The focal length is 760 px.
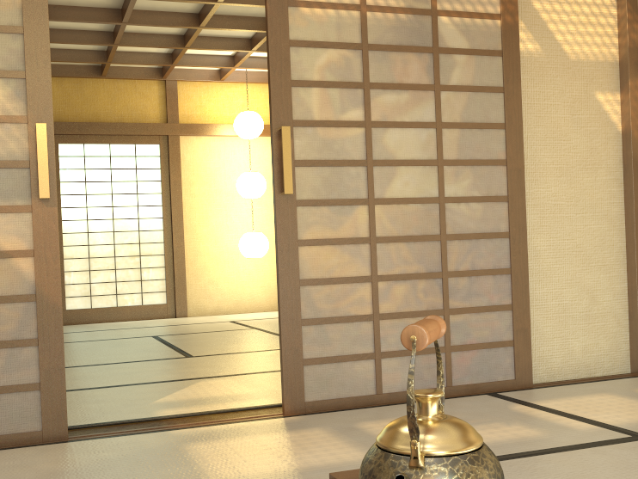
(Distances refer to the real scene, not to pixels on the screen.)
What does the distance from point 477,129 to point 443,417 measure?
3.06m

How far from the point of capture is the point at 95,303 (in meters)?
8.91

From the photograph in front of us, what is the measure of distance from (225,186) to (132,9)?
2.94 meters

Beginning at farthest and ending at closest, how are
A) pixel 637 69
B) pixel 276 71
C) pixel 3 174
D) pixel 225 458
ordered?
1. pixel 637 69
2. pixel 276 71
3. pixel 3 174
4. pixel 225 458

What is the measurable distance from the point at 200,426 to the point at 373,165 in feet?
4.67

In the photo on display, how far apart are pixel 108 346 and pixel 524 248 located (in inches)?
152

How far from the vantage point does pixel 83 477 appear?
2498 millimetres

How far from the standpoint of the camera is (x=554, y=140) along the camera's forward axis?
4092 mm

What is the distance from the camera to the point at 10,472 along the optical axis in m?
2.59

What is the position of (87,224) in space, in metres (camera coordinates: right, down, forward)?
(-2.74, -0.18, 8.89)

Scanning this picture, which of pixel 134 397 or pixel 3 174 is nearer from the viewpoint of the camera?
pixel 3 174

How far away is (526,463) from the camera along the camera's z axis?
8.26ft

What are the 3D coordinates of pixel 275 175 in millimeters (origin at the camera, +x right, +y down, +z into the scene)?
(-195, -288, 3412)

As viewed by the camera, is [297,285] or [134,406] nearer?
[297,285]

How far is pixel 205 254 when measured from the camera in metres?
9.39

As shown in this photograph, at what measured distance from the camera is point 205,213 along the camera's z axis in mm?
9405

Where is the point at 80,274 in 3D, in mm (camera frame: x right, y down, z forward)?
(-2811, 415, 8852)

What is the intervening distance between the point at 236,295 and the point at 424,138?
613cm

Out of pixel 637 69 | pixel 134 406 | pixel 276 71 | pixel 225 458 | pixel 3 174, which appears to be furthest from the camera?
pixel 637 69

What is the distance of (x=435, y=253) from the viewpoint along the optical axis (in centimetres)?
370

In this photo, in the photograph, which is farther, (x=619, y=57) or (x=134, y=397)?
(x=619, y=57)

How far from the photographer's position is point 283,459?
2649 mm

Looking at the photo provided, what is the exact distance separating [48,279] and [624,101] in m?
3.12
